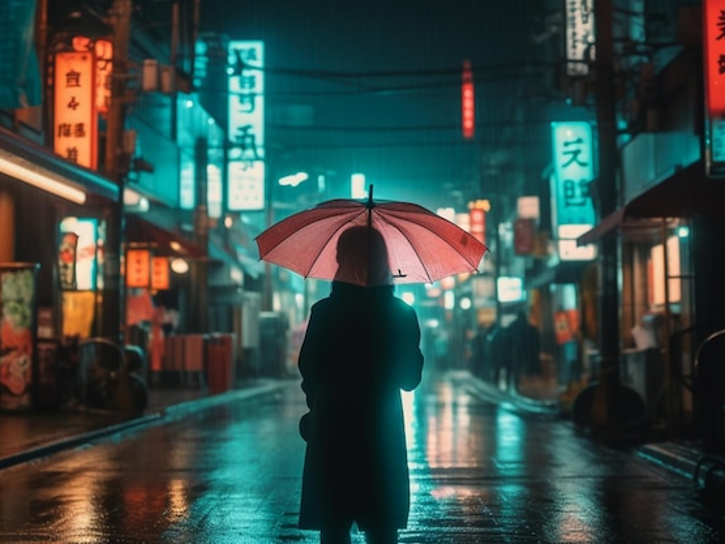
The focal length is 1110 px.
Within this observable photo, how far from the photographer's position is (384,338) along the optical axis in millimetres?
5238

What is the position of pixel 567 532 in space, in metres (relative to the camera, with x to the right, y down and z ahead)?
(1.61, 2.04, 8.70)

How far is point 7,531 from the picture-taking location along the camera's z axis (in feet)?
28.8

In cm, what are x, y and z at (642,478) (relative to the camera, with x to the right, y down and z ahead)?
(312, 230, 1238)

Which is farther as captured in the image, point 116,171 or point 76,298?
point 76,298

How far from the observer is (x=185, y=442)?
16.6m

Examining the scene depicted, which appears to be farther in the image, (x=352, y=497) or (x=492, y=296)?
(x=492, y=296)

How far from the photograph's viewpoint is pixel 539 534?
8.61 meters

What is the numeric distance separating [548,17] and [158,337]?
674 inches

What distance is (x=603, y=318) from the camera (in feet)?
60.5

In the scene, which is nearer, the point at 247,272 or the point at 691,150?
the point at 691,150

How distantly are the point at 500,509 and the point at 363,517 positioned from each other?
494 centimetres

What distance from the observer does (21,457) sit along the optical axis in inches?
550

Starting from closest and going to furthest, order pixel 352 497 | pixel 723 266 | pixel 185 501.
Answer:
1. pixel 352 497
2. pixel 185 501
3. pixel 723 266

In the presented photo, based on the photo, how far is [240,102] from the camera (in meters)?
37.2

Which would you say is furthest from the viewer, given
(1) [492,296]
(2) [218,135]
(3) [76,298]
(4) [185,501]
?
(1) [492,296]

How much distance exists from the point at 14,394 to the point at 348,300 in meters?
16.8

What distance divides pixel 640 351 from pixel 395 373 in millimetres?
15235

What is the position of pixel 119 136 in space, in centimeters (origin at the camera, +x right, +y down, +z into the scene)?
(-482, -269, 2210)

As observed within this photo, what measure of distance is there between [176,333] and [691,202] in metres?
24.4

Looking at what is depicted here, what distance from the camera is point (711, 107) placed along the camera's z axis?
14424mm

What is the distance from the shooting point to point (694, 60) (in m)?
18.6

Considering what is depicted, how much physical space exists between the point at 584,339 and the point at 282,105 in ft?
166
